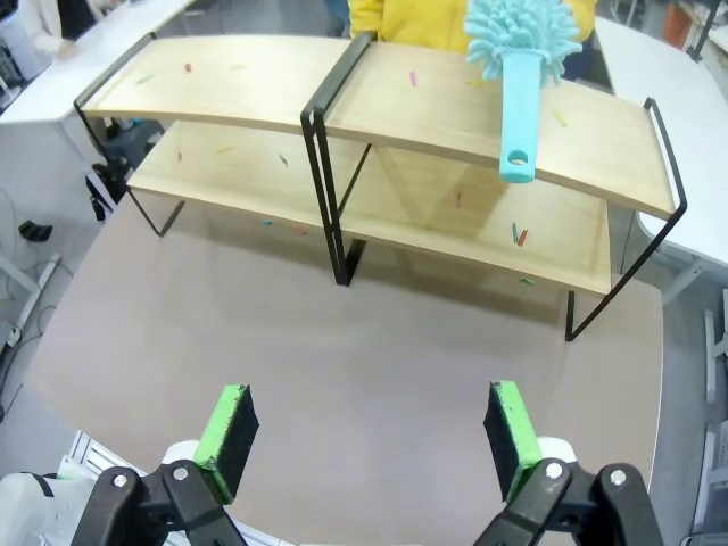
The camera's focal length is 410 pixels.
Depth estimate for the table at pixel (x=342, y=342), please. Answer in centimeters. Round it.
About 66 cm.
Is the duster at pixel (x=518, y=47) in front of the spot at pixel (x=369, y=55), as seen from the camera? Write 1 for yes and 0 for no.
1
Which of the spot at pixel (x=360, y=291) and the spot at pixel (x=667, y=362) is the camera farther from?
The spot at pixel (x=667, y=362).
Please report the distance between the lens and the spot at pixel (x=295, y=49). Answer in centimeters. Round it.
About 49 cm.
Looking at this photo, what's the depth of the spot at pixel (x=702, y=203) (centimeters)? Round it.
About 78 cm.
